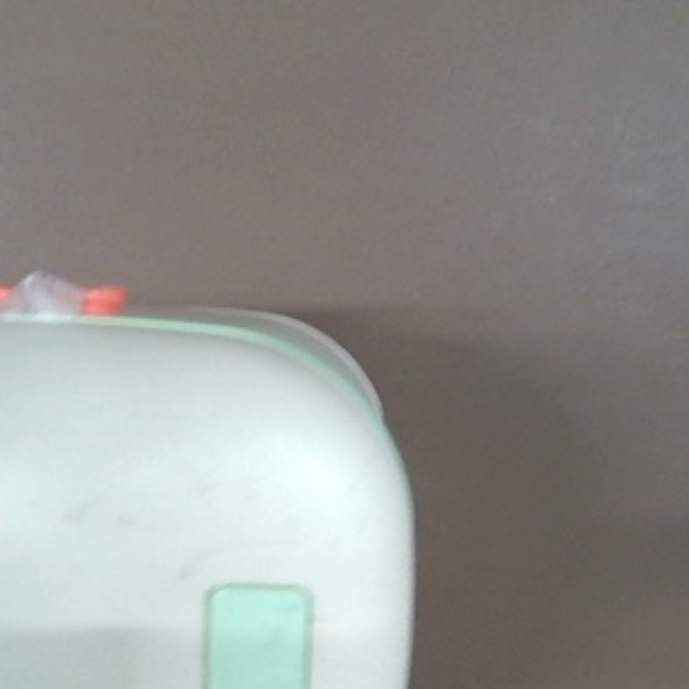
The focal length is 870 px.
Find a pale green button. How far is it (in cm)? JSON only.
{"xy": [261, 649], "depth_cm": 21.9}
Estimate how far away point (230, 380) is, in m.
0.212
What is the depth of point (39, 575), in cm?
21.5
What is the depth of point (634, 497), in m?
0.392
